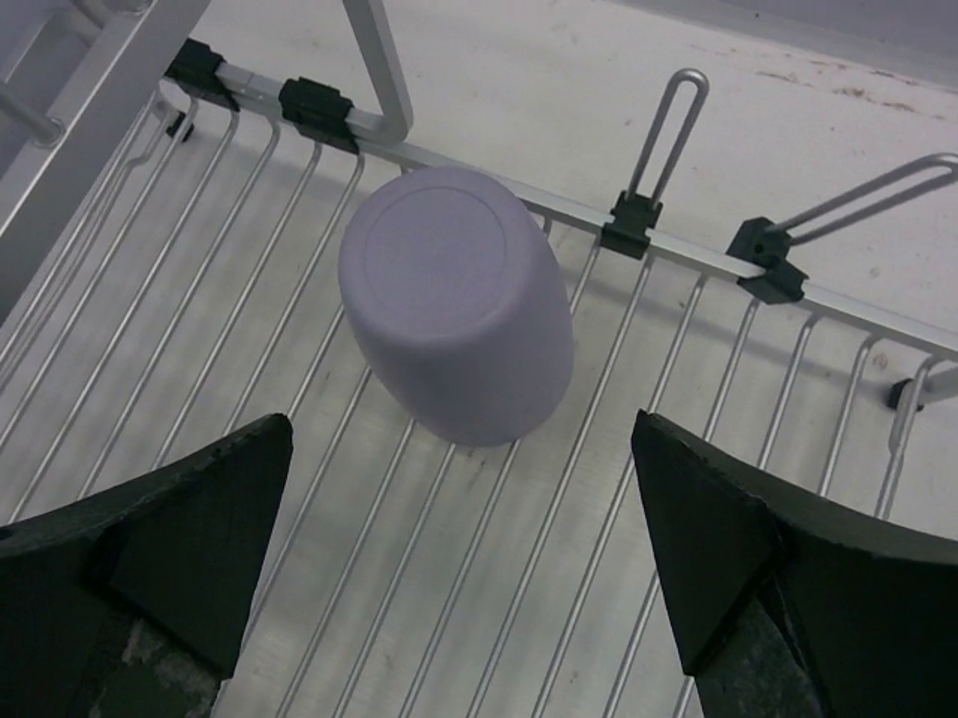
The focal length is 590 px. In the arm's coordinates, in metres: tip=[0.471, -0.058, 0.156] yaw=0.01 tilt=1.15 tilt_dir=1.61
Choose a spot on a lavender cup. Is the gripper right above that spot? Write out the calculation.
Lavender cup: at (457, 299)
Where the gripper would land: (488, 499)
Error right in the picture ≈ 0.002 m
Error up in the picture ≈ 0.036 m
Picture right, in the arm's axes = (cos(yaw), sin(yaw)) = (cos(0.01), sin(0.01)) = (1.000, 0.010)
Picture up, in the arm's axes = (-sin(yaw), cos(yaw)) = (-0.010, 1.000)
Move = error right × picture right + error up × picture up = 0.002 × (1.000, 0.010) + 0.036 × (-0.010, 1.000) = (0.002, 0.036) m
New position = tip + move = (0.471, -0.058) + (0.002, 0.036) = (0.473, -0.022) m
Distance to move = √(0.002² + 0.036²) = 0.036 m
Lined up (within 0.02 m)? 0.036 ≥ 0.02, so no
